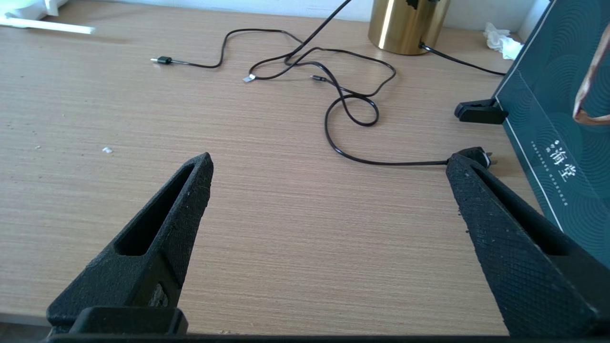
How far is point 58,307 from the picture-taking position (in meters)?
0.060

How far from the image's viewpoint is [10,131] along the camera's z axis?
1.214 ft

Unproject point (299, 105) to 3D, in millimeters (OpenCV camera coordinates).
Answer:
(-11, -94, 422)

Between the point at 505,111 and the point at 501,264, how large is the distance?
1.311ft

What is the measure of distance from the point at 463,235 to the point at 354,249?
11.5 cm

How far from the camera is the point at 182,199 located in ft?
0.299

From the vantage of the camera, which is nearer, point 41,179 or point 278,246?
point 278,246

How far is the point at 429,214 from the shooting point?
0.321m

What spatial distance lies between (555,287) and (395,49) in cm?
50.7

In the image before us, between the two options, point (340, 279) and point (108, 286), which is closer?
point (108, 286)

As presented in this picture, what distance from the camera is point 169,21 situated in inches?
21.83

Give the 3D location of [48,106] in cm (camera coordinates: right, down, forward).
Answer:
(-34.4, -8.9, 39.9)

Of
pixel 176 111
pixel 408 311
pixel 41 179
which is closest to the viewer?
pixel 408 311

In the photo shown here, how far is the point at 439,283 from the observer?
27.6 centimetres

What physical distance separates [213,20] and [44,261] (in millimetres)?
471

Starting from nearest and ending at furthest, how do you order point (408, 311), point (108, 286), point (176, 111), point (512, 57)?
point (108, 286) < point (408, 311) < point (176, 111) < point (512, 57)

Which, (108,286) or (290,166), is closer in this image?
(108,286)

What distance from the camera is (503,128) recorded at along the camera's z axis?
0.412 metres

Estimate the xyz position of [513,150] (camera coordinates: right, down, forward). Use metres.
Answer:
(0.264, -0.030, 0.388)

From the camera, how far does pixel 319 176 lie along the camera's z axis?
34.4 centimetres

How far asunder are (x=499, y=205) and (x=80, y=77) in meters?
0.546

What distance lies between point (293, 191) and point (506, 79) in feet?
1.093

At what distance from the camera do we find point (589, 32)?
28.3 cm
